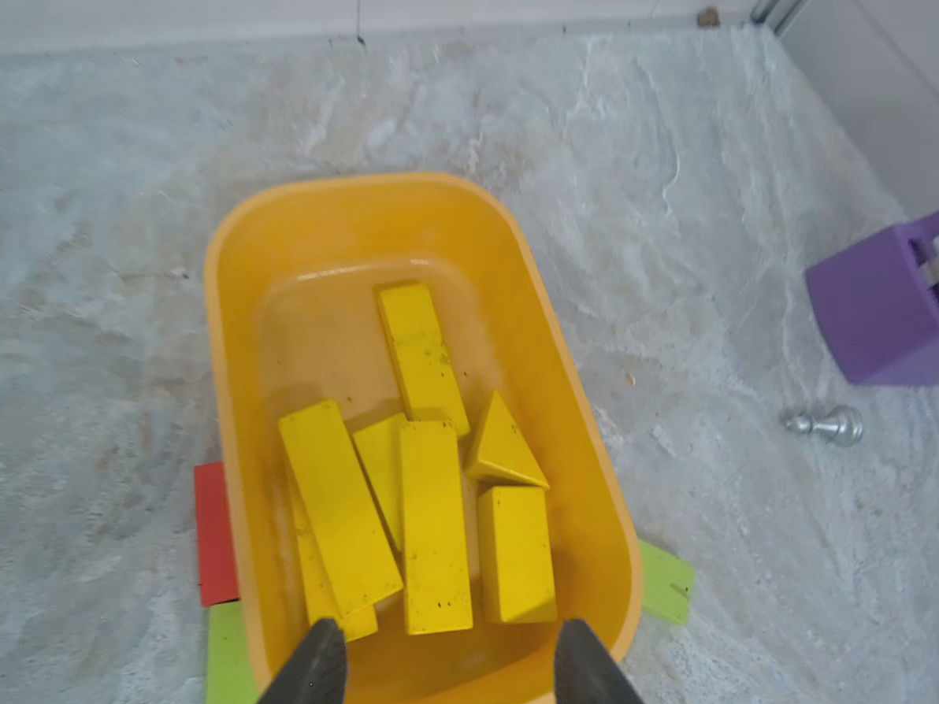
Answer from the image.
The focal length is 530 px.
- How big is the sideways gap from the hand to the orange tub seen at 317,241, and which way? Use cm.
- 7.4 centimetres to the left
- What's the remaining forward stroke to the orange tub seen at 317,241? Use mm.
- 221 millimetres
